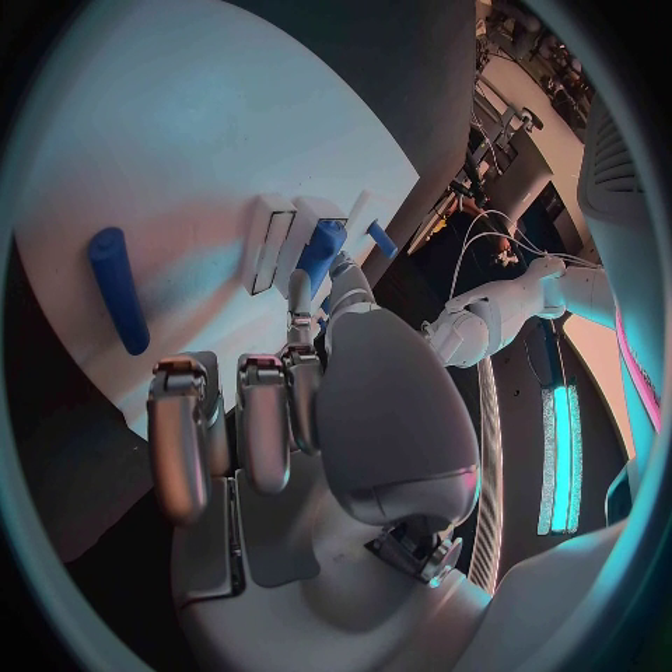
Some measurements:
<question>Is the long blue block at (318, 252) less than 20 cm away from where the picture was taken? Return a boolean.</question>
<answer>true</answer>
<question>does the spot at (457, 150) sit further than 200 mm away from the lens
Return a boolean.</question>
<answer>true</answer>
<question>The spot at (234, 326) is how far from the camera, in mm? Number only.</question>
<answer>152</answer>
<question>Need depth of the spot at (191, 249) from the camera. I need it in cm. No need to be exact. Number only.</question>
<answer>7</answer>
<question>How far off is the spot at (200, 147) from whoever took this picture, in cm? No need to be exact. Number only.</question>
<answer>5</answer>
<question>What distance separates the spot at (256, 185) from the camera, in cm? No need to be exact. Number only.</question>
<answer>8</answer>
